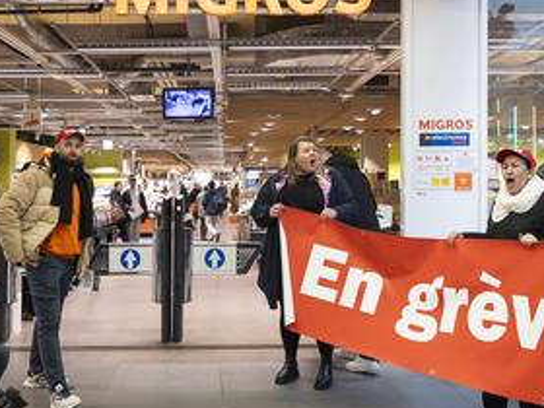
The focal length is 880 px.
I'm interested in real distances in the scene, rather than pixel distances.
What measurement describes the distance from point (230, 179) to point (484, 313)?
59.9 meters

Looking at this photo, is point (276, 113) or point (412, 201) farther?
point (276, 113)

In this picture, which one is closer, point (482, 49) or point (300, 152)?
point (300, 152)

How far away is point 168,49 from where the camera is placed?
1140 cm

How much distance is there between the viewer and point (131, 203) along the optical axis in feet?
64.8

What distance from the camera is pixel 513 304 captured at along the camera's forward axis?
177 inches

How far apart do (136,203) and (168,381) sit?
14228 mm

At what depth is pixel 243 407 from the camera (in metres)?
5.51

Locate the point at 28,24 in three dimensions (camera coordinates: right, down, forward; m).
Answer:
(-3.09, -2.30, 11.31)

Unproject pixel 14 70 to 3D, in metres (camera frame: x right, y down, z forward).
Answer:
(-4.18, -2.18, 14.51)

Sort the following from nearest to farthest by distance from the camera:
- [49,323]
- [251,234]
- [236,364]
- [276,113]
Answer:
[49,323] < [236,364] < [251,234] < [276,113]

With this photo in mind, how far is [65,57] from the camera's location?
1364 centimetres

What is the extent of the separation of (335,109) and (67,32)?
903 cm

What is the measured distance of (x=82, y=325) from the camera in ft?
28.0

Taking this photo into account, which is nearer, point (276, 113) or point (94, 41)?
point (94, 41)

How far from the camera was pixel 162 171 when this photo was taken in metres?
61.7

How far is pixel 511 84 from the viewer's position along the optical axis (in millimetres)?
8129

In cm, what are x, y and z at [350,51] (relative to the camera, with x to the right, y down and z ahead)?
(111, -215, 1220)

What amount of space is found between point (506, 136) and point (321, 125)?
17675mm

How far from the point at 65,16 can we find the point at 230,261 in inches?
211

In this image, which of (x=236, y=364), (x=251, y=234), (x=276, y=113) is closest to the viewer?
(x=236, y=364)

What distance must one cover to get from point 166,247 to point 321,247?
2.41 metres

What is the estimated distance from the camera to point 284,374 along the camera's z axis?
6.16 m
